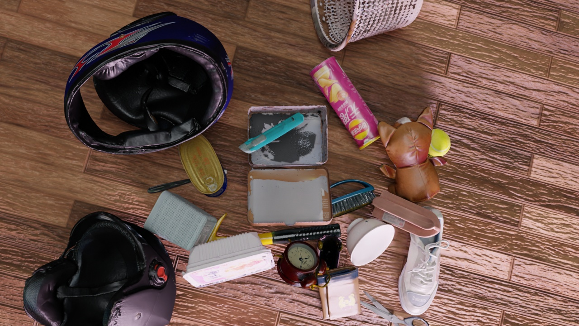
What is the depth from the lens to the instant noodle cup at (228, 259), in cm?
83.8
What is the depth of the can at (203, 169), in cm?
90.2
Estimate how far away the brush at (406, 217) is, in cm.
87.4
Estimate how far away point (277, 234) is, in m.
0.904
